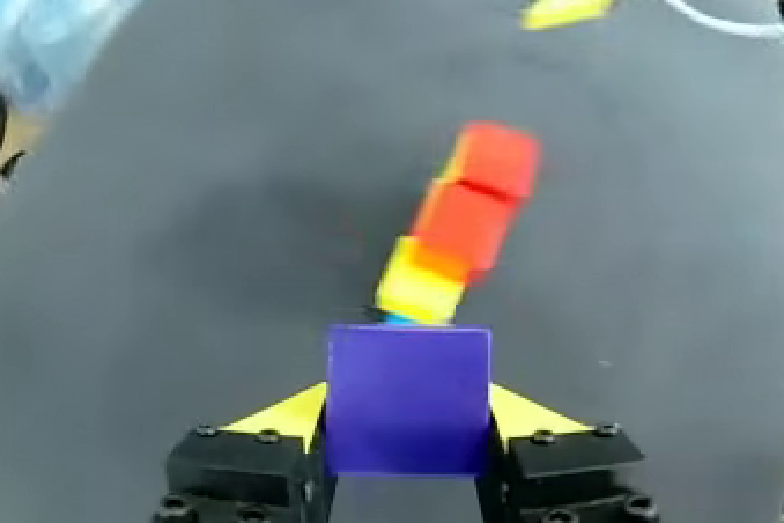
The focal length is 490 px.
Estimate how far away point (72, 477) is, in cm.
22.1
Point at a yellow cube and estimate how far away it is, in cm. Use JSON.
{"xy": [415, 292], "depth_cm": 20.6}
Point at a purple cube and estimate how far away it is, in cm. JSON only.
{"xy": [415, 436], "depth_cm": 9.0}
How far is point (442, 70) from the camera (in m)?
0.372
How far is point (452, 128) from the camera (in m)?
0.351
